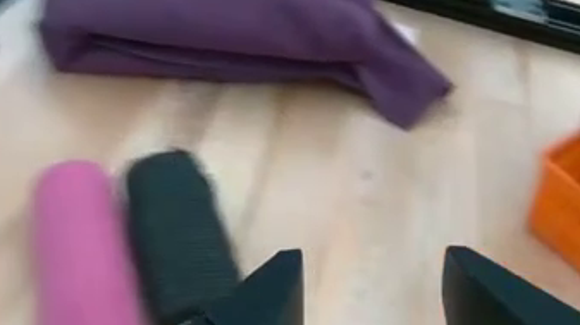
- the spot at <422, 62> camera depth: 437 millimetres
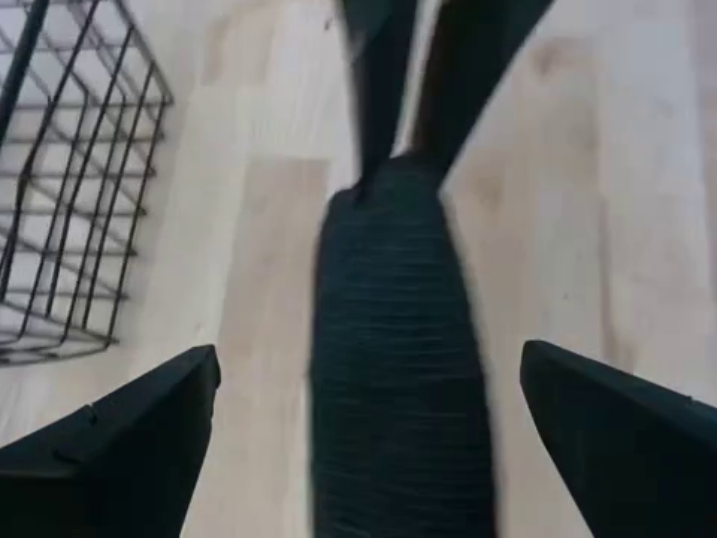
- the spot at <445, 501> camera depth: 106 millimetres
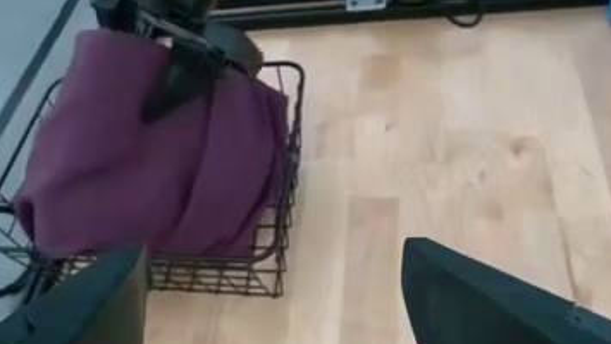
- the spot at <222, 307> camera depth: 531 millimetres
